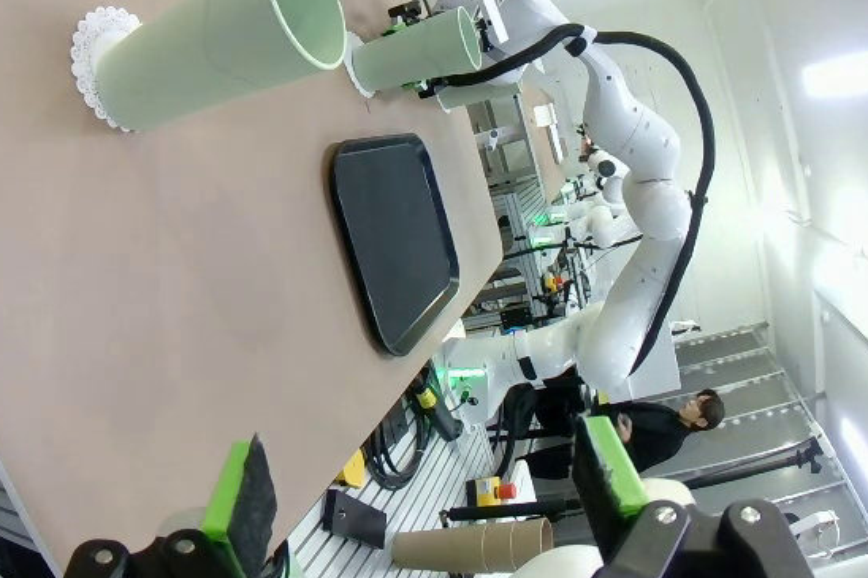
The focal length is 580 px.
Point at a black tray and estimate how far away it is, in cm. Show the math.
Pixel: (387, 197)
Opposite edges: (370, 140), (423, 332)
Span in the image = sqrt((423 - 370)^2 + (332 - 140)^2) = 199 px
Physical span: about 26.1 cm
Distance = focal length * physical span / span in the image = 580 * 26.1 / 199 = 76.1 cm
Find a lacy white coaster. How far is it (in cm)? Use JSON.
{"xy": [105, 26], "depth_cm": 34.4}
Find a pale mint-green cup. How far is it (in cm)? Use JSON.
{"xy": [263, 26], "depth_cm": 27.7}
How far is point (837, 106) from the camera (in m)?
2.843
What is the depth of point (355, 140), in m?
0.685
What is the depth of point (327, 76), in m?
0.663
